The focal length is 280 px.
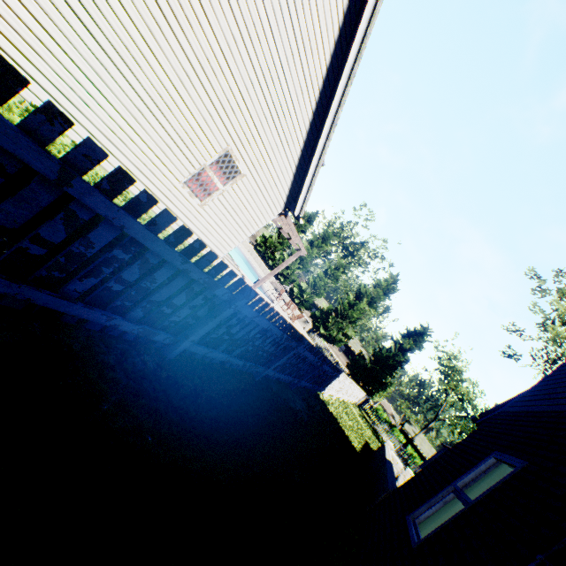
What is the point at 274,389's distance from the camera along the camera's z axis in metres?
6.46

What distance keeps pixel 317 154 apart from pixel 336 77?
6.06 ft

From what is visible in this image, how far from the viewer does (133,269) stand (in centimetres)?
225

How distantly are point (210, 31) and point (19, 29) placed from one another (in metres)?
2.91

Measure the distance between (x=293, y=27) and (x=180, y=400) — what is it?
24.1ft

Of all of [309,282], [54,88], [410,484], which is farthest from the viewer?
[309,282]

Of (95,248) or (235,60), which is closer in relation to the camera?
(95,248)

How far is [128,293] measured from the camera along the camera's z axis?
2.40m

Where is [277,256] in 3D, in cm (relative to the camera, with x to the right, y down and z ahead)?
(-82, -371, 4028)

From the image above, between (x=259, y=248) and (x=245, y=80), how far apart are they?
1424 inches

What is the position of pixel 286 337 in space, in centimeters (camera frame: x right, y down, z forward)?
(7, 96, 498)

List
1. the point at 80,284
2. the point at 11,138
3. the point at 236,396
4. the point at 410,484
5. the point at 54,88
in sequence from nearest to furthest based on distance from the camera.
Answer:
the point at 11,138, the point at 80,284, the point at 236,396, the point at 54,88, the point at 410,484

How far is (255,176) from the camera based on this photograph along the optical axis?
810 centimetres

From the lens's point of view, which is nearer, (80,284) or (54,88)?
(80,284)

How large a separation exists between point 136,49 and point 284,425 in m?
7.14

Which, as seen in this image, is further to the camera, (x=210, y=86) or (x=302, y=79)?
(x=302, y=79)

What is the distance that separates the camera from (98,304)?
7.59 feet

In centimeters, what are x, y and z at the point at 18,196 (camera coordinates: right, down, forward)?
(-141, -46, 151)

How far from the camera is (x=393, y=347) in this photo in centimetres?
3344

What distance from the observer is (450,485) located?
399 cm

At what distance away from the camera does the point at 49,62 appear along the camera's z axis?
4.48 m

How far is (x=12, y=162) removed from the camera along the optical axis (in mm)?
1400

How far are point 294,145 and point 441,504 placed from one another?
834cm
